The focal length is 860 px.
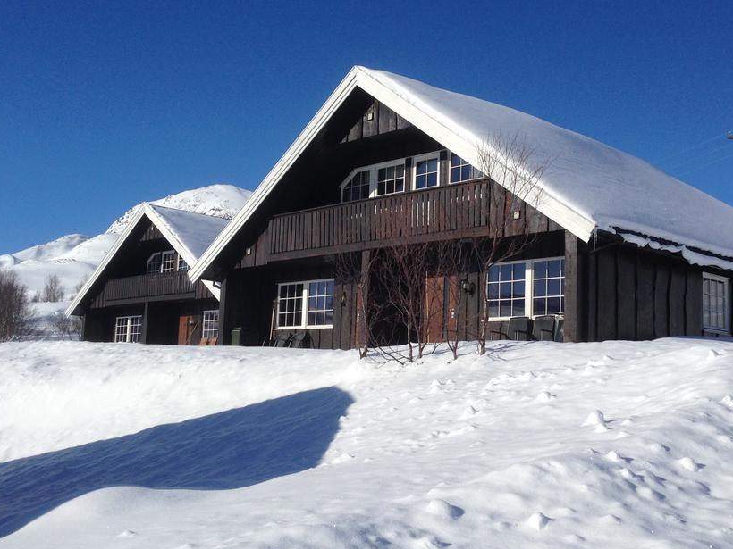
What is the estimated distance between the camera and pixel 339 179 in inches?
767

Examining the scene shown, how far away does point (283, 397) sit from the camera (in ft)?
41.4

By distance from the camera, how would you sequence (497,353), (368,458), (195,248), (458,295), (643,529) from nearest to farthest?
(643,529) < (368,458) < (497,353) < (458,295) < (195,248)

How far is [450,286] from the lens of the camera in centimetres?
1649

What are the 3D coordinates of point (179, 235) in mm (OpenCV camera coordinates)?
(-5556, -1173, 25448)

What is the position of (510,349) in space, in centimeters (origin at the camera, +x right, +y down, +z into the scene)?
(210, 109, 1248)

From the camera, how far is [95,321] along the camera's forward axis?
30467mm

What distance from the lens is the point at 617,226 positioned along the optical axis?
1284cm

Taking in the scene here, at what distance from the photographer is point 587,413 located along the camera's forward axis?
812cm

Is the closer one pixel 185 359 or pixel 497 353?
pixel 497 353

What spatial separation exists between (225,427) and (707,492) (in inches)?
304

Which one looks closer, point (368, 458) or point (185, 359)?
point (368, 458)

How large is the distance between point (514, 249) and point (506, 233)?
424 mm

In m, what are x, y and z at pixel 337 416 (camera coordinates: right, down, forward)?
(-0.37, 1.79, 10.90)

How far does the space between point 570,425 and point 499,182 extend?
6467mm

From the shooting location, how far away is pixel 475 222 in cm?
1474

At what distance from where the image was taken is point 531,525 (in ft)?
16.7

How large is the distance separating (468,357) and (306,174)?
783cm

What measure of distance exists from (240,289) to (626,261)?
956 cm

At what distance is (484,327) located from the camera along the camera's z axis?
41.3 feet

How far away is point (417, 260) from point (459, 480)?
25.6 feet

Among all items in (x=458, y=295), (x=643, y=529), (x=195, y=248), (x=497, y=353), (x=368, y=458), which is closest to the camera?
(x=643, y=529)
